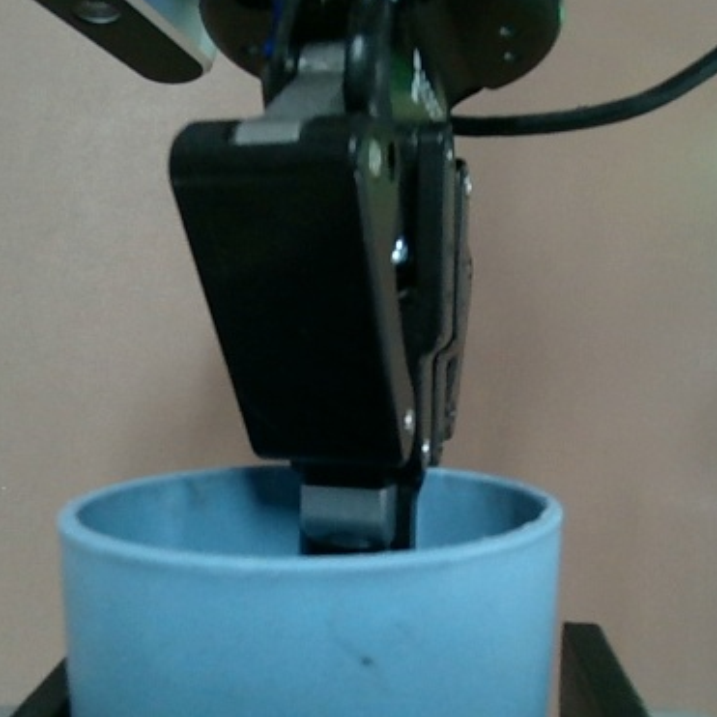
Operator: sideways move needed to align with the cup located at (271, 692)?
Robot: left by 0.6 cm
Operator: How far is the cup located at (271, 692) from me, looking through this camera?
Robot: 9.9 cm
